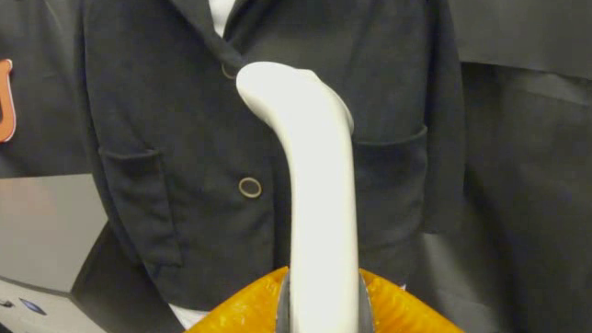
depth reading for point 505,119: 18.2 inches
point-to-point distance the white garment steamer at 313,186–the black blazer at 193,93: 6.9 inches
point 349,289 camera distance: 4.4 inches
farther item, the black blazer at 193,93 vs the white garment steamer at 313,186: the black blazer
